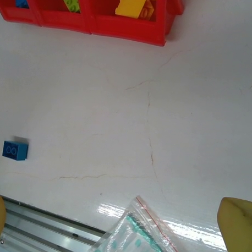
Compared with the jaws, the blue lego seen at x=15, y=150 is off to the left.
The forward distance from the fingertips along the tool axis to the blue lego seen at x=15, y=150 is 28.1 cm.
